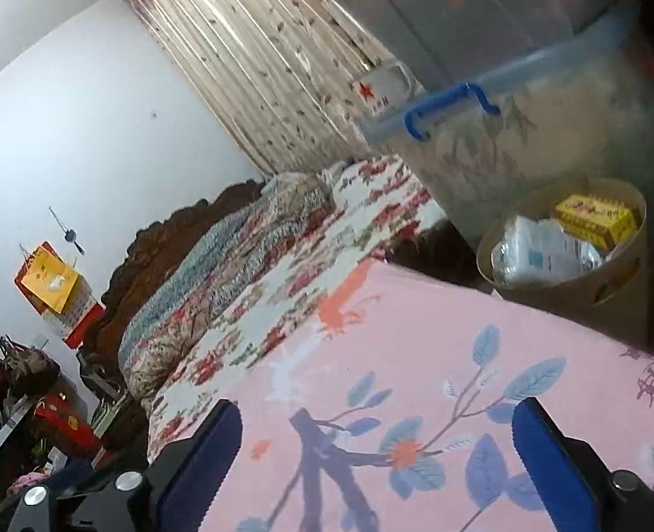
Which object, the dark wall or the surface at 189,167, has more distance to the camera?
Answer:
No dark wall in this image
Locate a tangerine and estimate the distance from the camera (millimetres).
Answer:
No tangerine visible
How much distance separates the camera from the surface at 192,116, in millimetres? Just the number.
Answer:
2495
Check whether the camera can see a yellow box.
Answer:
Yes
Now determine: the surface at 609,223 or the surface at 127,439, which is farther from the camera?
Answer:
surface at 127,439
